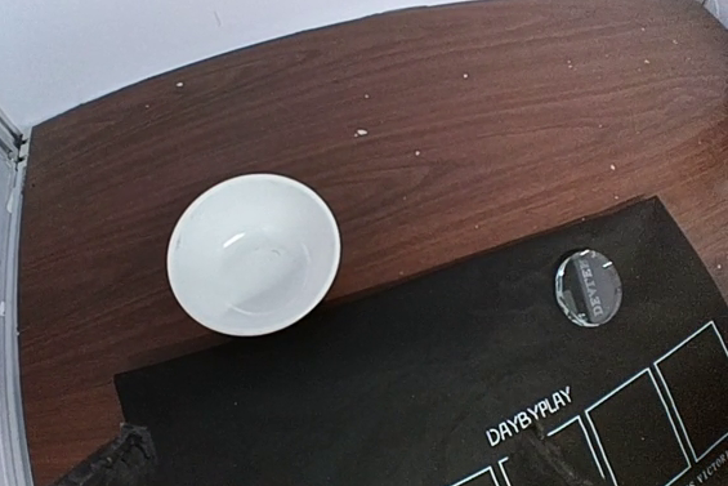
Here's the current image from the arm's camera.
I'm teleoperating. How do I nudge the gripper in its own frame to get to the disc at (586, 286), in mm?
Shift 200 mm right, 75 mm down and 195 mm forward.

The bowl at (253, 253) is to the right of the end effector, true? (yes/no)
No.

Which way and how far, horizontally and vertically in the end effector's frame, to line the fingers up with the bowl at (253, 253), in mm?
To center the bowl at (253, 253) on the tool axis, the gripper moves 61 mm left and 60 mm down.

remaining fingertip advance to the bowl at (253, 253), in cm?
22.4 cm or so.

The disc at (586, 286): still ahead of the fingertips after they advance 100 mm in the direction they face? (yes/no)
Yes.

